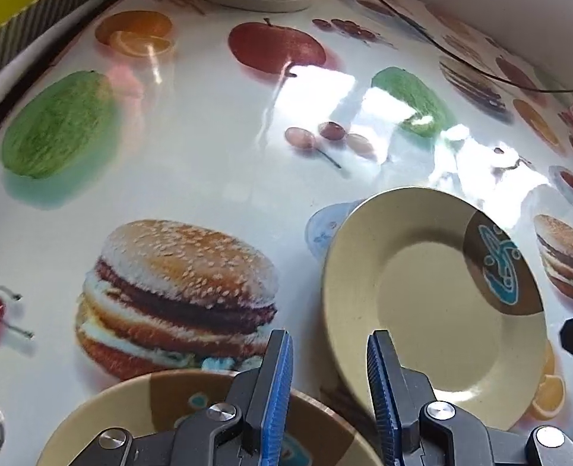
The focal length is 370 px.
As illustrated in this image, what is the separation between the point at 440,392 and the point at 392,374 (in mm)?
95

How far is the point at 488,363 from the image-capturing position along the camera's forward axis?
6.73 inches

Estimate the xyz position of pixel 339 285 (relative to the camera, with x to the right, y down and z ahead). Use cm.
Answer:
(2.4, 2.4, 16.4)

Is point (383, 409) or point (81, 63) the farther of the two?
point (81, 63)

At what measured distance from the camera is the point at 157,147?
19.6 cm

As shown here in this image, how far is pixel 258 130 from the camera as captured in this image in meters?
0.221

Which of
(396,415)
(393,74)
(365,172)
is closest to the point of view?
(396,415)

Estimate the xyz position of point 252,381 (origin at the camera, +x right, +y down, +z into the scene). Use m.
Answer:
(-0.010, 0.040, 0.093)

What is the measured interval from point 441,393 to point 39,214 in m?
0.226

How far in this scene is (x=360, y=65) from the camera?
0.951ft

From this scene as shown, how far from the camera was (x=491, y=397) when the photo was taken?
6.18 inches

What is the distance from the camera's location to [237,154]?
20.7 cm

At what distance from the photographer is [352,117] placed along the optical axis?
0.250 m

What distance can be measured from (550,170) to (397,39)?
21.8 centimetres

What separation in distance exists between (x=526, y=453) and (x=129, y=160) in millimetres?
210

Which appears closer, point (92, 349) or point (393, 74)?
point (92, 349)

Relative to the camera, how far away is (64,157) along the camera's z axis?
7.02 inches

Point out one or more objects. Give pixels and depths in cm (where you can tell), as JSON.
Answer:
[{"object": "striped tray", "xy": [20, 25]}, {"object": "fruit-print table", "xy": [209, 135], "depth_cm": 20.9}]
